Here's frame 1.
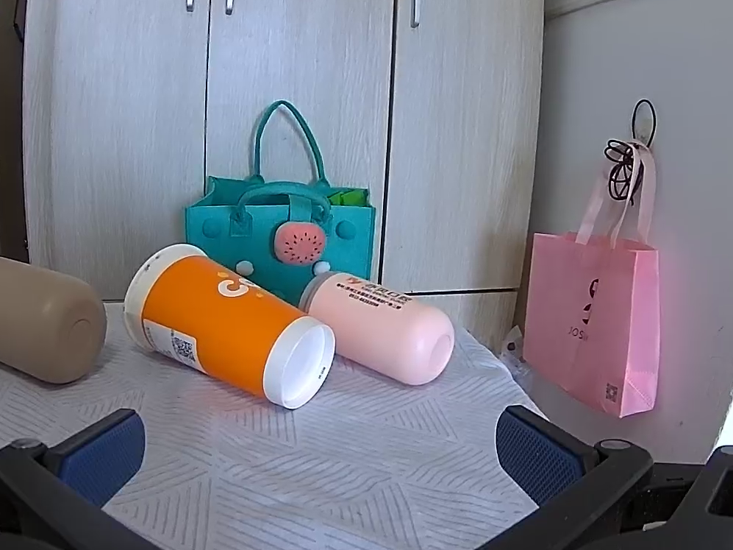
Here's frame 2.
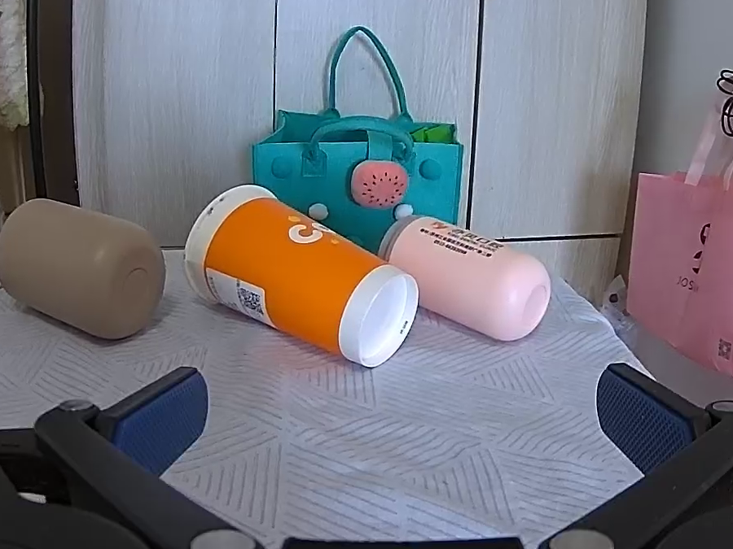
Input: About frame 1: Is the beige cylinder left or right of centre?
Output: Left
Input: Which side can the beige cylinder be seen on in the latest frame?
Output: Left
